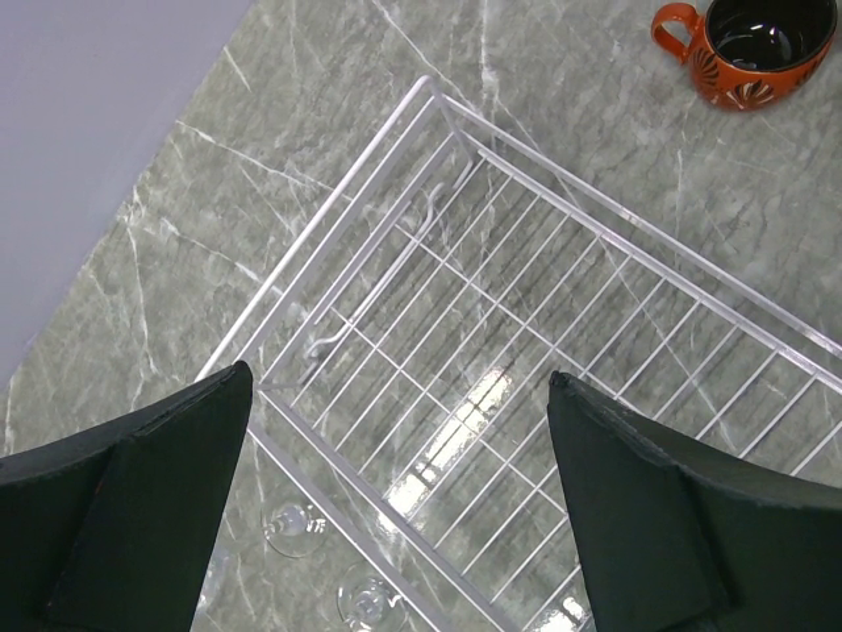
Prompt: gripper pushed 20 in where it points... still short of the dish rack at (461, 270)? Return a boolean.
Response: false

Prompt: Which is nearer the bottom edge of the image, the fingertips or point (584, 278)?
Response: the fingertips

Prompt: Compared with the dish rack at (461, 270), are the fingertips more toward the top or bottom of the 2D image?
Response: bottom

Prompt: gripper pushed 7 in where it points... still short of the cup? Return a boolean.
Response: true

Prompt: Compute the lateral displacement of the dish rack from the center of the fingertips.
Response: 1.5 in right

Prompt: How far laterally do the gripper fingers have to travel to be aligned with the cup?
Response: 9.6 in right

